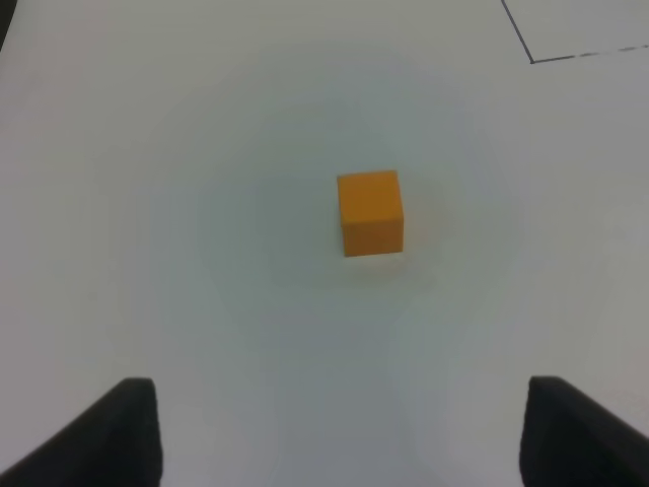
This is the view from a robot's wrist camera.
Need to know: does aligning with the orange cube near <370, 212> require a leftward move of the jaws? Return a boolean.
False
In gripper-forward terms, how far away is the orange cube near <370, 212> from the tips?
Estimated 25.8 cm.
